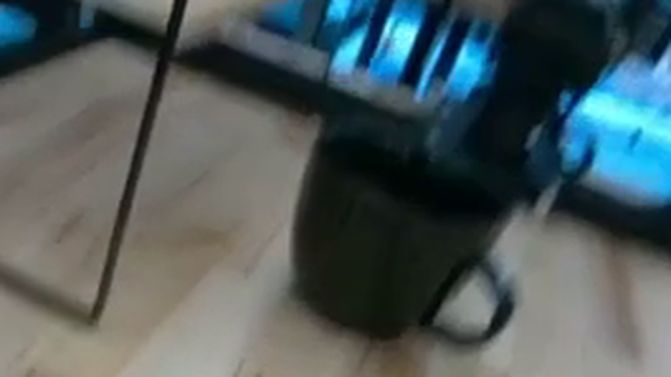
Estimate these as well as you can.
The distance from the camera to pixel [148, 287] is 42 cm.
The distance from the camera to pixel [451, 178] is 49 cm.
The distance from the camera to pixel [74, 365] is 34 cm.
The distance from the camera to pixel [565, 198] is 77 cm.
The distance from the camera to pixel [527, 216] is 73 cm.
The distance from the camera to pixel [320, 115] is 78 cm.
